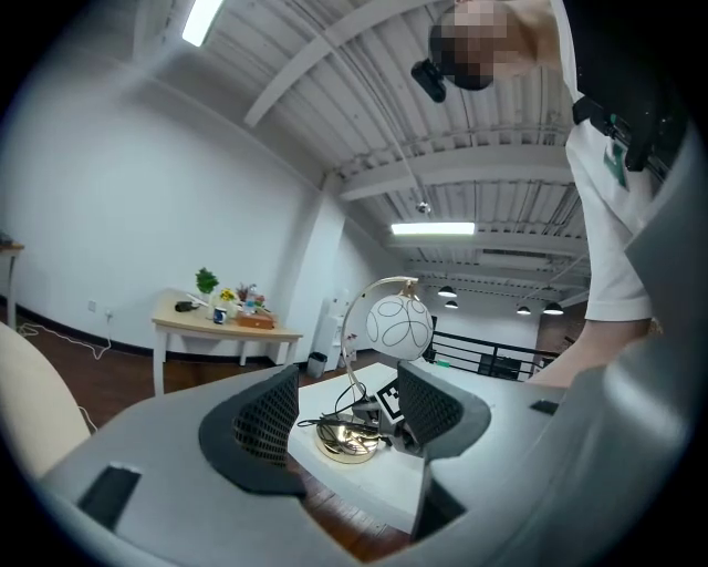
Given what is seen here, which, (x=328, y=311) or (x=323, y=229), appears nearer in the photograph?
(x=323, y=229)

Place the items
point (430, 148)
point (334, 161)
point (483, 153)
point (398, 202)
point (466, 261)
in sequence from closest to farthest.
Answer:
point (483, 153), point (430, 148), point (334, 161), point (398, 202), point (466, 261)

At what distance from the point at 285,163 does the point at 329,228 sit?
3.667 ft

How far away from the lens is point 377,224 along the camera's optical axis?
13.005ft

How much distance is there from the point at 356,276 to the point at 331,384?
3.10 m

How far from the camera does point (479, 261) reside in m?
3.68

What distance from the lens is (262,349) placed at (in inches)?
80.29

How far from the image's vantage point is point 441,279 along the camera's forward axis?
17.349 feet

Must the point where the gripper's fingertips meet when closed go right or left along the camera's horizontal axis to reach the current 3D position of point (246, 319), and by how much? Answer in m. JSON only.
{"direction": "left", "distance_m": 0.741}

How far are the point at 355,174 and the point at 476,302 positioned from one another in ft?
16.34

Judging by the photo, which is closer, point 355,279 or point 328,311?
point 328,311

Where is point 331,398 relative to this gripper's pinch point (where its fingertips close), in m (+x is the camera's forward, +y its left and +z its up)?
(0.369, 0.075, -0.337)

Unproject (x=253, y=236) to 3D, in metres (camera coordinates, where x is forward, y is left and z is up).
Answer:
(1.834, 1.191, 0.528)

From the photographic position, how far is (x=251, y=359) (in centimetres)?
190.6

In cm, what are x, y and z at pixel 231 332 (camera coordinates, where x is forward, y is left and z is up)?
(85.6, 72.3, -32.2)

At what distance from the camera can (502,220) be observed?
2309 millimetres

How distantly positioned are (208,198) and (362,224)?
2777 millimetres

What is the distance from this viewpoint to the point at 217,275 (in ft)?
5.10

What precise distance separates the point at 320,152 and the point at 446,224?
6.931 feet

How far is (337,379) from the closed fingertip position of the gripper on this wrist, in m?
0.62

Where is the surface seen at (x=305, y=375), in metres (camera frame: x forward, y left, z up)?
(2.119, 0.644, -1.361)

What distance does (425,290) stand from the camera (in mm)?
5500

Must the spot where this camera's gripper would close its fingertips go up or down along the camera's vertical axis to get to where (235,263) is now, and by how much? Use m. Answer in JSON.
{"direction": "up", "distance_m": 0.246}

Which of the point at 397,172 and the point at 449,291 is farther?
the point at 449,291

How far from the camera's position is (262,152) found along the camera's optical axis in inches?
65.63

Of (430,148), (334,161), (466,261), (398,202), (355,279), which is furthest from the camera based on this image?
(466,261)

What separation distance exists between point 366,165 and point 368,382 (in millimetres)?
2653
